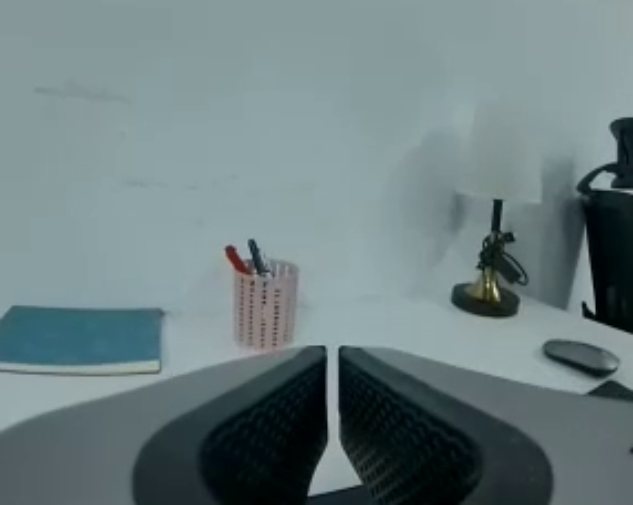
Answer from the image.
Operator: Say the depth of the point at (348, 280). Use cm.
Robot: approximately 59.1 centimetres
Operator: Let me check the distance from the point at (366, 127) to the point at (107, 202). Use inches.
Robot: approximately 16.4 inches
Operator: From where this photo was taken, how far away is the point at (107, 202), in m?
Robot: approximately 0.418 metres
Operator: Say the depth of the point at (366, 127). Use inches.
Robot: approximately 21.0 inches
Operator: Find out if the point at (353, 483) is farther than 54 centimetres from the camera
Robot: no
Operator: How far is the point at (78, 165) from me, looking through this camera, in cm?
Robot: approximately 39.1 centimetres
